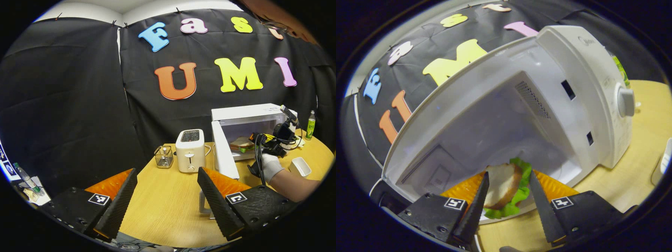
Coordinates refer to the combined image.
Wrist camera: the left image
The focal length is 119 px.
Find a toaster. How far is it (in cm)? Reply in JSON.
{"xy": [189, 150], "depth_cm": 44.8}
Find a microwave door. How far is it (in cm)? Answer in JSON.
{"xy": [225, 154], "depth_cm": 21.2}
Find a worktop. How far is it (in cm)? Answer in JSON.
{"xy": [163, 204], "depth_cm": 31.3}
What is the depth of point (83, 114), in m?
0.583
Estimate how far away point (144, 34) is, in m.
0.756
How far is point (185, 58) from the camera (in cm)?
75.8
